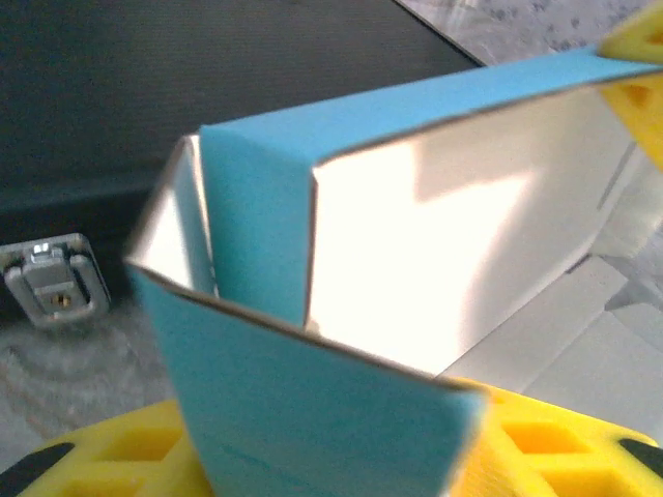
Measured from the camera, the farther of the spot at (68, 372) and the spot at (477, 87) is the spot at (68, 372).
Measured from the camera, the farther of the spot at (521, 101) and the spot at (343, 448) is the spot at (521, 101).
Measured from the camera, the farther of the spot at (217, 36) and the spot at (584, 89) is the spot at (217, 36).
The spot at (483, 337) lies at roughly 191 millimeters from the camera.
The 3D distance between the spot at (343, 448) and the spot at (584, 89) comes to 80 millimeters.
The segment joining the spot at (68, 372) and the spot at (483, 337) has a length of 175 millimeters.
